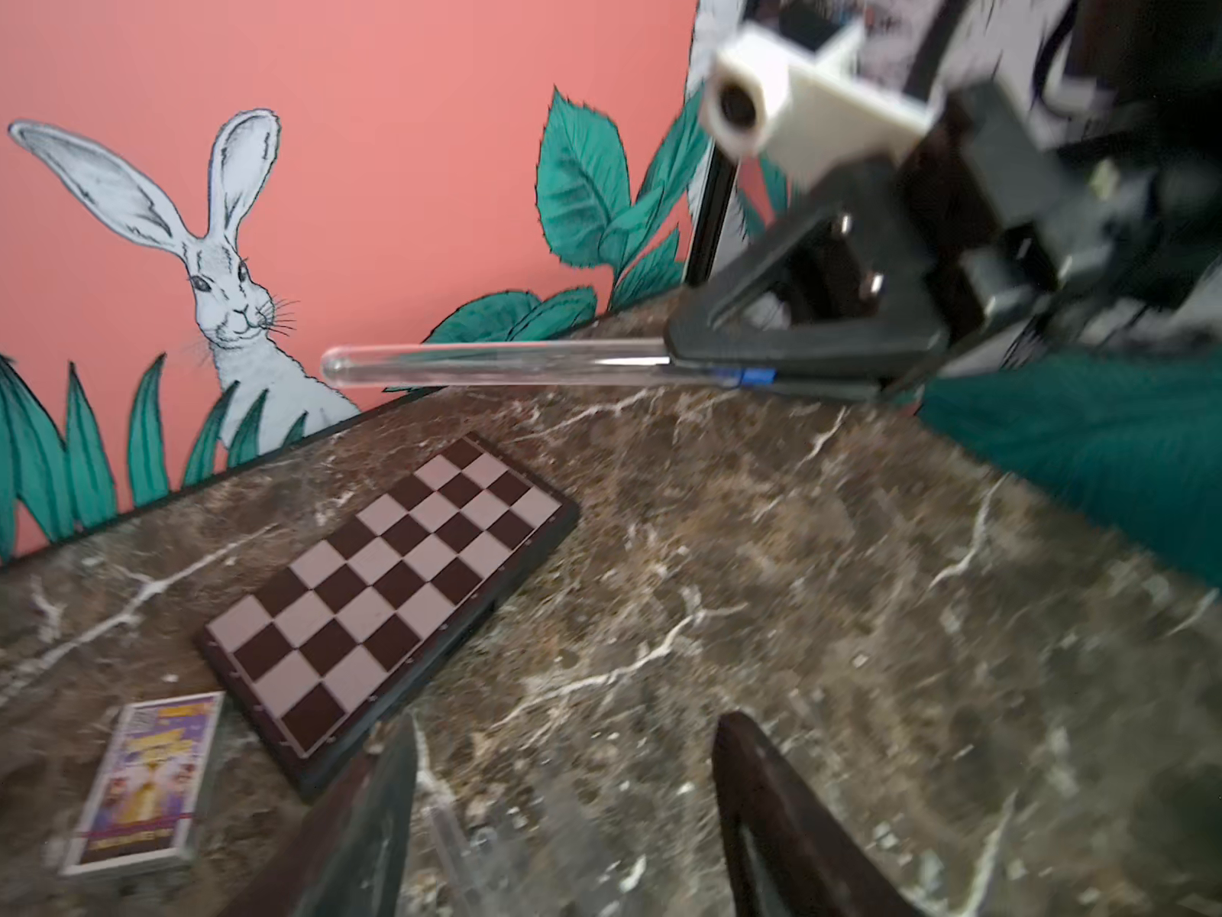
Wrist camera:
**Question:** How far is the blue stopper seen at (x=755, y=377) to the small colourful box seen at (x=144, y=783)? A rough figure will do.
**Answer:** Just about 41 centimeters.

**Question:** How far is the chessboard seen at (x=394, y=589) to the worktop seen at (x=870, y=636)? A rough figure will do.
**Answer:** Just about 39 centimeters.

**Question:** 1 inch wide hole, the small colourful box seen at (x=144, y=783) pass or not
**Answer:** No.

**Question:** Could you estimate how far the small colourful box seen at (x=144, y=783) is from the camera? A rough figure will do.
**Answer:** Roughly 31 centimeters from the viewpoint.

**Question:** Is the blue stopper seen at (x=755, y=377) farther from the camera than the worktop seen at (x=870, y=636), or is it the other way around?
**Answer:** It's the worktop.

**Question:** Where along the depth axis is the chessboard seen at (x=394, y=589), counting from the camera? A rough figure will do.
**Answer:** It's about 40 centimeters away.

